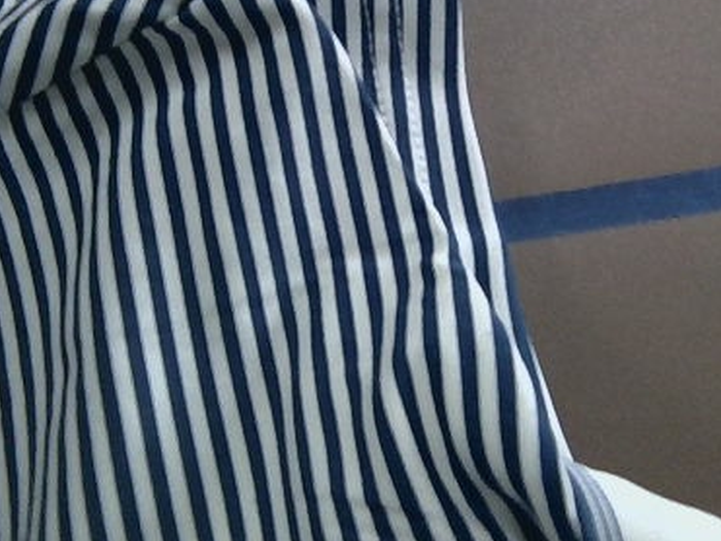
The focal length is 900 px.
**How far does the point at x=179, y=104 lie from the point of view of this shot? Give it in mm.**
195 millimeters, roughly.

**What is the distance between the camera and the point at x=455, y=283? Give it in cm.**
I'd say 17.9 centimeters.

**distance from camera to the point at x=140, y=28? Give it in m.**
Around 0.195 meters.

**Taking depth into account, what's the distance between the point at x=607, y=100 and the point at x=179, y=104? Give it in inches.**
Estimated: 3.8 inches.

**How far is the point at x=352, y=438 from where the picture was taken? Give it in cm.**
I'd say 17.6 centimeters.

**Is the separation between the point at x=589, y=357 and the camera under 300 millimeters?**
Yes

